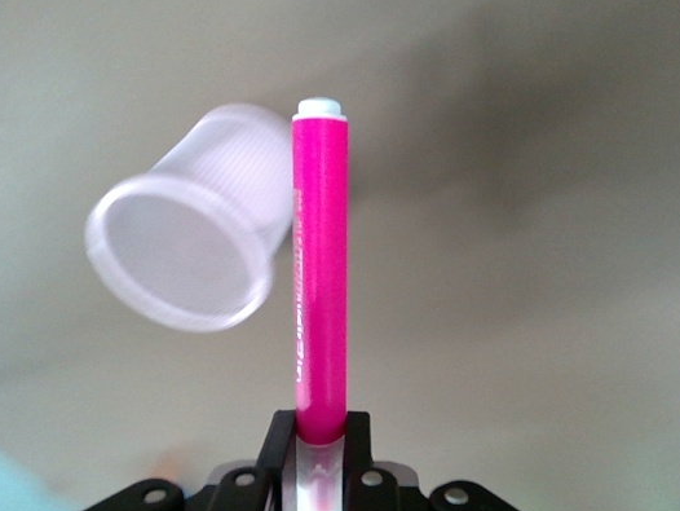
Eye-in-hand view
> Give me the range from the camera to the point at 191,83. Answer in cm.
Close to 28.6 cm.
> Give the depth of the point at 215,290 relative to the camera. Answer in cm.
The point at 215,290 sits about 28.6 cm away.
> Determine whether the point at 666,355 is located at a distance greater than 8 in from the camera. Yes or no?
Yes
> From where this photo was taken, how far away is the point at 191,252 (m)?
The depth is 0.297 m.
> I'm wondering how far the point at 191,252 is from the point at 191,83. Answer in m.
Approximately 0.097 m.
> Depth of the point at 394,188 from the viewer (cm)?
Looks like 30.3 cm.
